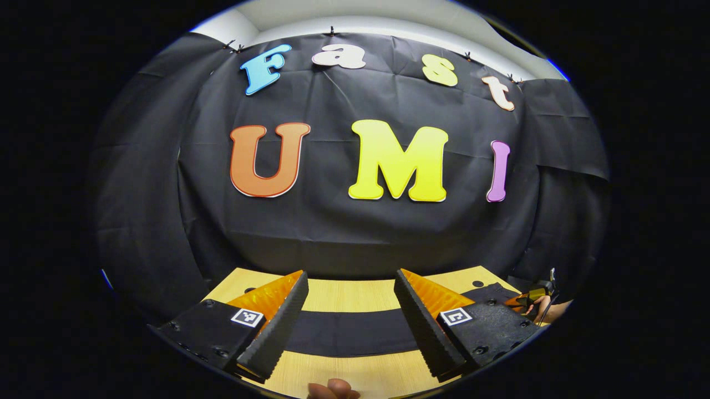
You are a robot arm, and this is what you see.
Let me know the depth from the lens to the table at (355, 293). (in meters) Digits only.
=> 0.544
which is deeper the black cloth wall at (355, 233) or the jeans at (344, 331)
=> black cloth wall
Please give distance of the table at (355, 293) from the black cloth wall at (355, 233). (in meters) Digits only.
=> 0.249
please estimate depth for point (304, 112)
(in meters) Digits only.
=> 0.543
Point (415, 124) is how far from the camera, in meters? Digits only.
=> 0.573
